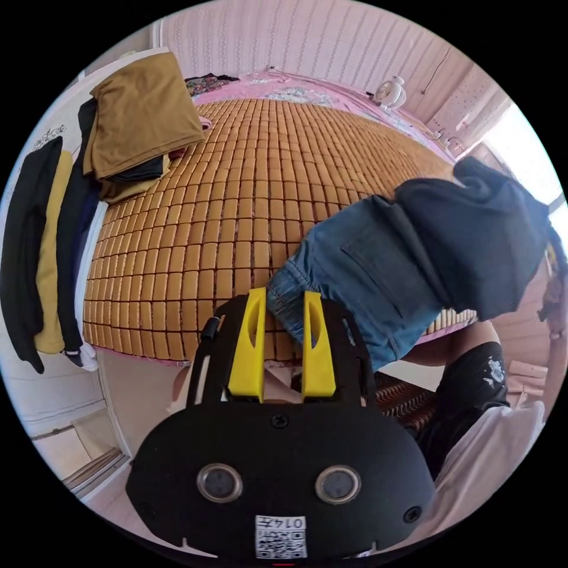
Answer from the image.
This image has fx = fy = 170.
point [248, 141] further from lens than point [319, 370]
yes

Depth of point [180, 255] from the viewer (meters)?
~0.184 metres

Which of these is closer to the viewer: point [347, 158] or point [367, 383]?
point [367, 383]

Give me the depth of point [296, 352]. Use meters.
~0.179 metres

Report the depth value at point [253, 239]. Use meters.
~0.198 metres

